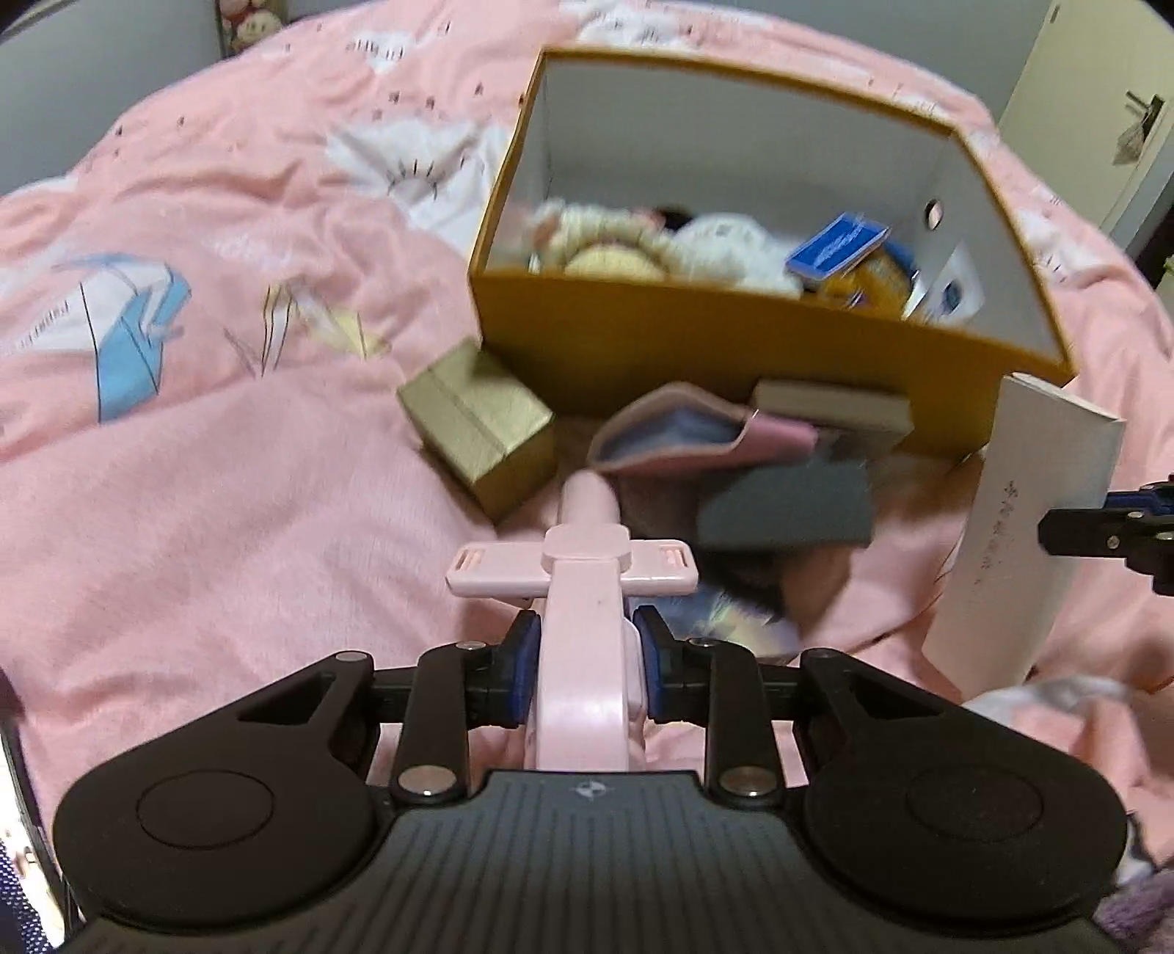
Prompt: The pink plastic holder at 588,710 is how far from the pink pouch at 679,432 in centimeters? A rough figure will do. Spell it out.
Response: fourteen centimetres

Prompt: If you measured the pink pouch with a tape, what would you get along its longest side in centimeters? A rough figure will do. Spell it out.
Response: nine centimetres

